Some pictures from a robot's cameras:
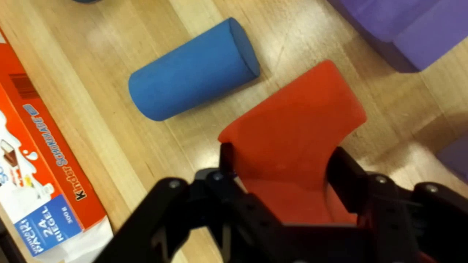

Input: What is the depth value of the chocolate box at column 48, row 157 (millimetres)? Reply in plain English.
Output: 219 millimeters.
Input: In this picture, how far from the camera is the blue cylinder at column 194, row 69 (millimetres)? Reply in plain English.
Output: The camera is 154 millimeters from the blue cylinder at column 194, row 69.
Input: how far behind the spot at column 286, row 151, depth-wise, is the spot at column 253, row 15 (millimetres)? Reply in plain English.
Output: Depth difference is 24 millimeters.
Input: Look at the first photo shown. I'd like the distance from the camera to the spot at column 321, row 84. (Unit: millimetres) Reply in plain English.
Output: About 144 millimeters.
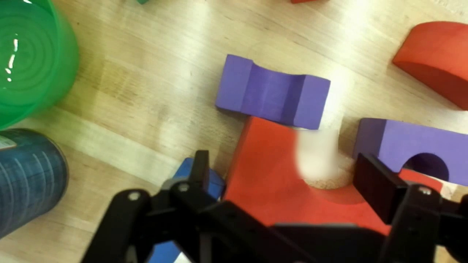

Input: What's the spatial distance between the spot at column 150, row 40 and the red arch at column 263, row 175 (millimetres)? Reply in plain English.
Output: It's about 140 millimeters.
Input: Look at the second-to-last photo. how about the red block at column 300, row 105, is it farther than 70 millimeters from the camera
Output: yes
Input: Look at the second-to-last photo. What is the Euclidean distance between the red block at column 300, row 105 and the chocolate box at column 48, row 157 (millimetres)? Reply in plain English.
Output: roughly 205 millimeters
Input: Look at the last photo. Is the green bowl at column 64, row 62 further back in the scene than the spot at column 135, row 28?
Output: no
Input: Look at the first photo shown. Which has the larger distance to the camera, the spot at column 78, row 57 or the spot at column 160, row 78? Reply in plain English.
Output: The spot at column 78, row 57 sits farther back.
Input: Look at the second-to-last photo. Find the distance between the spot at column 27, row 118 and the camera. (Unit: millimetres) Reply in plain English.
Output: Depth: 221 millimeters.
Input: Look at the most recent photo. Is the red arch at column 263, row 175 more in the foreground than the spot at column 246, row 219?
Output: no
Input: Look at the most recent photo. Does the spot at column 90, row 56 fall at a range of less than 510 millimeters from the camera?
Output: yes
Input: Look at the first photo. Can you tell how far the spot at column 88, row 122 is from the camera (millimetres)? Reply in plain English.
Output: Somewhere near 230 millimeters.
